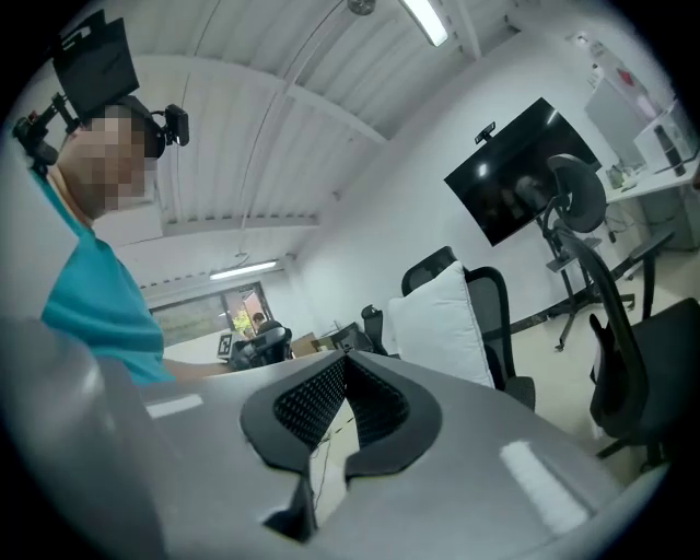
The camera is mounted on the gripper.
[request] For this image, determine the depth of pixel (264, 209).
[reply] 7.4 feet
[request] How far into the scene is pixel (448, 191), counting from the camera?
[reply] 5.0 feet
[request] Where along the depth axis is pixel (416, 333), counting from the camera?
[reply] 1.9 feet
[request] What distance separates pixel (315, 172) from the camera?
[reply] 6.8 feet
